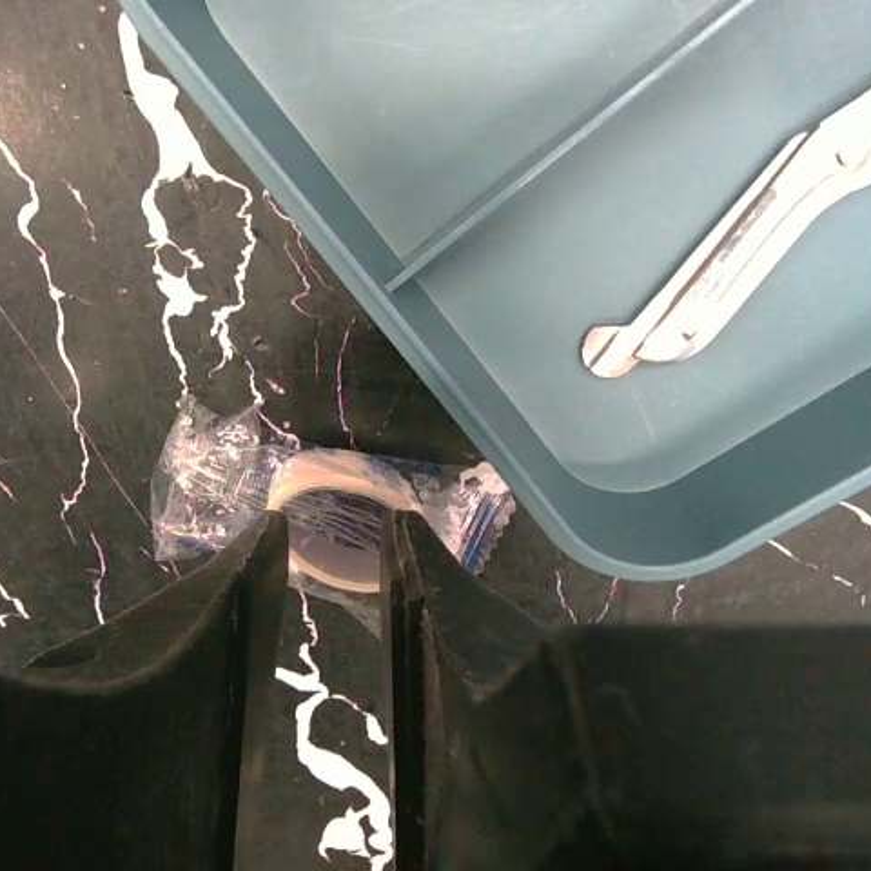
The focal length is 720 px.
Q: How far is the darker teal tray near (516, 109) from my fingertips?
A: 87 millimeters
